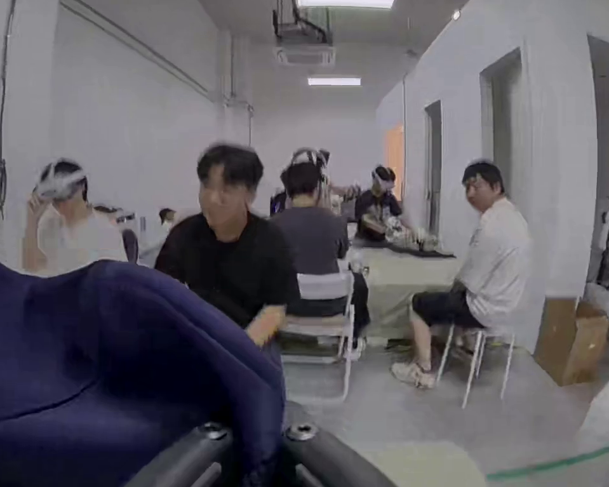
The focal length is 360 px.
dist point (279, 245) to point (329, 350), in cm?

Estimated: 136.0 centimeters.

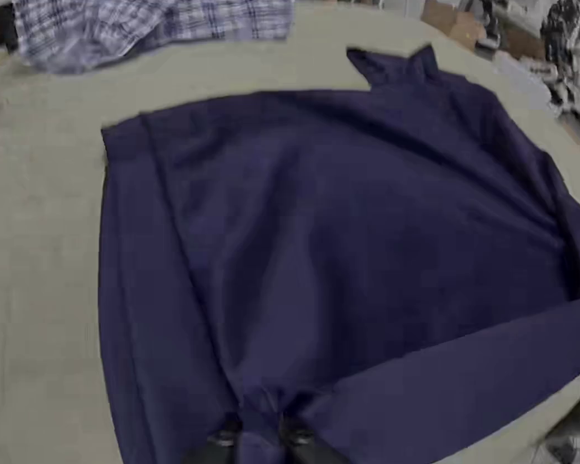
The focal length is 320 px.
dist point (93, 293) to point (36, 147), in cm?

Estimated: 26.2 centimeters.

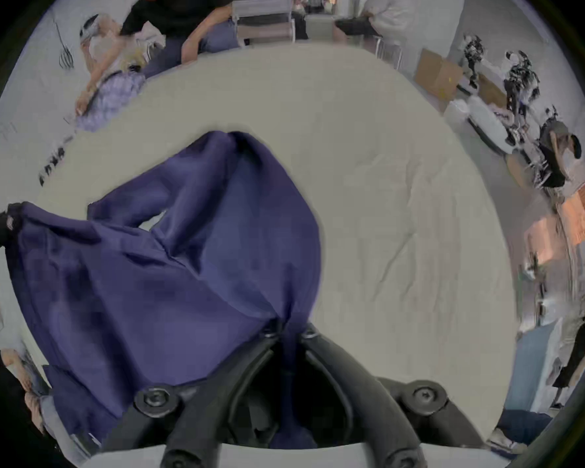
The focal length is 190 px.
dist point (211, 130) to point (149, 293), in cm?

Estimated: 25.5 centimeters.

